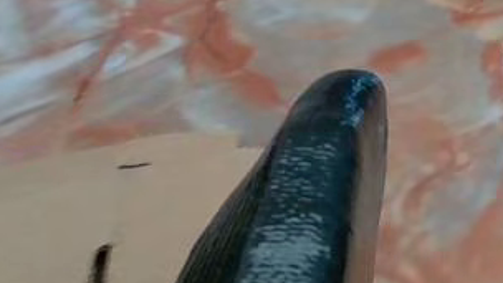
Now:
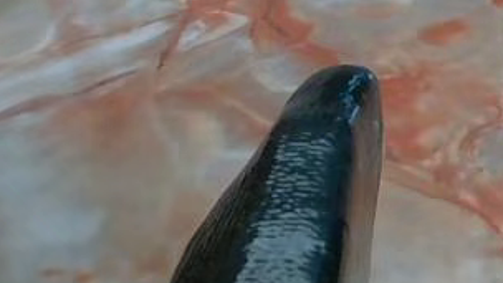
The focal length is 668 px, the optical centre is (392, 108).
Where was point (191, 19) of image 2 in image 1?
[120, 40]
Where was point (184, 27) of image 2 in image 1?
[111, 50]
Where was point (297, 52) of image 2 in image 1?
[232, 81]
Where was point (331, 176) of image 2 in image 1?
on the gripper
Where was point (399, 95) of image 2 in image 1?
hidden
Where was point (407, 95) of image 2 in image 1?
hidden
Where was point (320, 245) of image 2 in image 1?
on the gripper
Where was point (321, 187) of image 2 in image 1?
on the gripper
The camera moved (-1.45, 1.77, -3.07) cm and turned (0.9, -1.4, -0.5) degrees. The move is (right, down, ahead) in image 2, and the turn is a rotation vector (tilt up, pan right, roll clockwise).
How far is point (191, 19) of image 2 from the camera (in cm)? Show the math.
In image 1: (120, 40)
Lens distortion: small
Corrected for the turn = (120, 40) rotated by (-0.9, 1.4, 0.5) degrees = (140, 49)
Shift in x = 140 - 191 = -51 px
Pixels from centre = 140 - 392 = -252 px
Depth = (focal length * move right - pixels from centre * move ahead) / shift = (668 * (-1.45) - (-252) * (-3.07)) / (-51) = (-968.6 - 773.64) / (-51) = -1742.24 / (-51) = 34.2 cm
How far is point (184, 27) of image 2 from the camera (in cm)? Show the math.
In image 1: (111, 50)
Lens distortion: small
Corrected for the turn = (111, 50) rotated by (-0.9, 1.4, 0.5) degrees = (131, 59)
Shift in x = 131 - 184 = -53 px
Pixels from centre = 131 - 392 = -261 px
Depth = (focal length * move right - pixels from centre * move ahead) / shift = (668 * (-1.45) - (-261) * (-3.07)) / (-53) = (-968.6 - 801.27) / (-53) = -1769.87 / (-53) = 33.4 cm
